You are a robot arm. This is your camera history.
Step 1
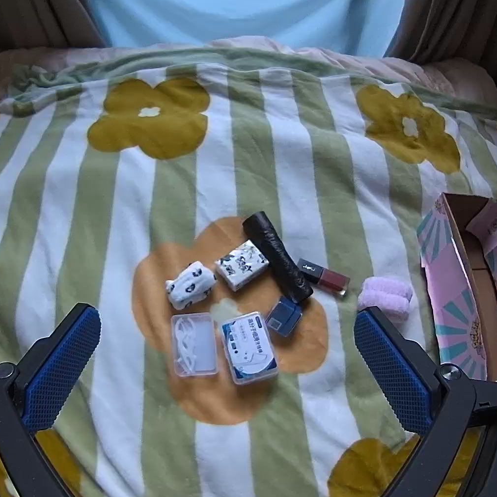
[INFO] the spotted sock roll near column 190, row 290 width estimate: 4.6 cm
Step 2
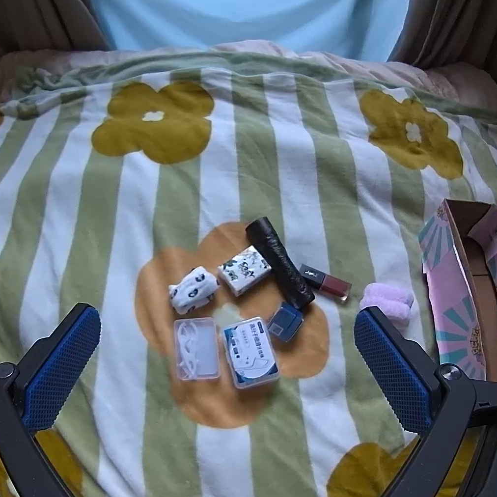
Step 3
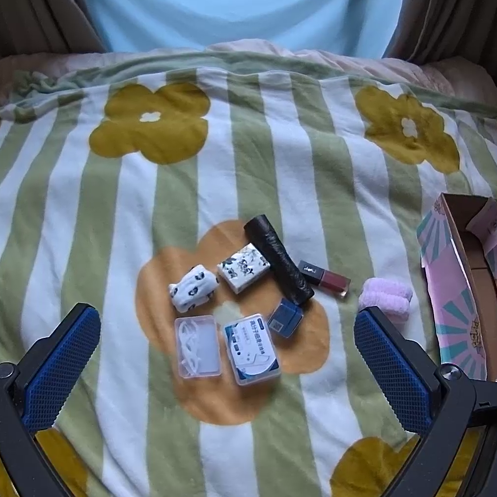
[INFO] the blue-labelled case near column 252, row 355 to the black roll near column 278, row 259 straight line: 14.5 cm
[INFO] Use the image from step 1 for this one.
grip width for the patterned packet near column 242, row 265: 6.6 cm
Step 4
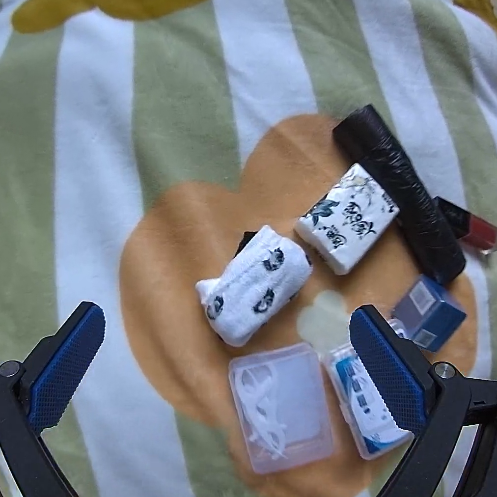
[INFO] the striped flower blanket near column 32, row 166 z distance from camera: 19.3 cm
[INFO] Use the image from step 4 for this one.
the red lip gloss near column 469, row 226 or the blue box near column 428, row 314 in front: The blue box
